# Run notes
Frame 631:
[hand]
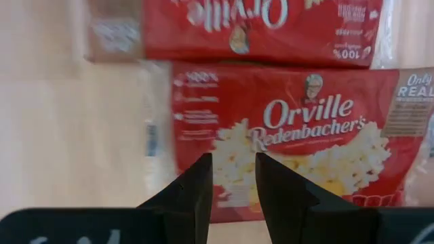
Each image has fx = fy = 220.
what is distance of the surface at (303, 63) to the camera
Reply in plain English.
The image puts the surface at (303, 63) at a depth of 12.1 cm.
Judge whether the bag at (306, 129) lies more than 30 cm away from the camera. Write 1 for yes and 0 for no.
0
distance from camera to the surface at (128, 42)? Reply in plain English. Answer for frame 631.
The camera sees the surface at (128, 42) at a depth of 11.4 cm.
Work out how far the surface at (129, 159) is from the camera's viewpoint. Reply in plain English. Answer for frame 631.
Judging by eye, the surface at (129, 159) is 13.6 cm from the camera.
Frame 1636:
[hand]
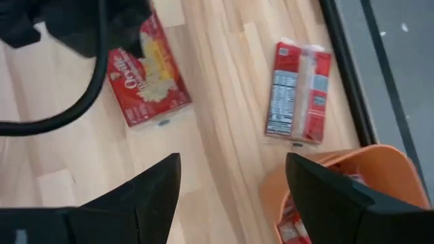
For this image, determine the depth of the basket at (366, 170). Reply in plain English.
From the viewpoint of this photo, the basket at (366, 170) is 32.3 cm away.
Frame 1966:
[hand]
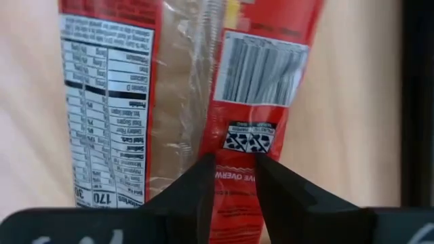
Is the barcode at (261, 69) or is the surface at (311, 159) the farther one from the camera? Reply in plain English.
Checking the barcode at (261, 69) against the surface at (311, 159), the farther from the camera turns out to be the surface at (311, 159).
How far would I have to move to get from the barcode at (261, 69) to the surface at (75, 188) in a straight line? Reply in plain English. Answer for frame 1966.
The Euclidean distance from the barcode at (261, 69) to the surface at (75, 188) measures 9.1 cm.
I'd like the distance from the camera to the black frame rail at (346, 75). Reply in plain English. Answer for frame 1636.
The image puts the black frame rail at (346, 75) at a depth of 39.0 cm.
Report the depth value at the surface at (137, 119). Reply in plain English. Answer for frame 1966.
In camera coordinates, the surface at (137, 119) has a depth of 8.7 cm.
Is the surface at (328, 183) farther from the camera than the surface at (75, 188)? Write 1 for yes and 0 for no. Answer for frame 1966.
1
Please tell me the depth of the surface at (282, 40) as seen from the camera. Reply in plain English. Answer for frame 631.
In camera coordinates, the surface at (282, 40) has a depth of 11.7 cm.
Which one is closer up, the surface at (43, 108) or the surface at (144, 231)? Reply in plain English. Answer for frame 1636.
The surface at (43, 108) and the surface at (144, 231) differ in depth, and the closer of them is the surface at (144, 231).
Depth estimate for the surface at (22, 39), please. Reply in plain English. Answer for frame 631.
Judging by eye, the surface at (22, 39) is 11.7 cm from the camera.
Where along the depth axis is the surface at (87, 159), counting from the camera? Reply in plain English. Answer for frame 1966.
Measured from the camera, the surface at (87, 159) is 8.8 cm away.
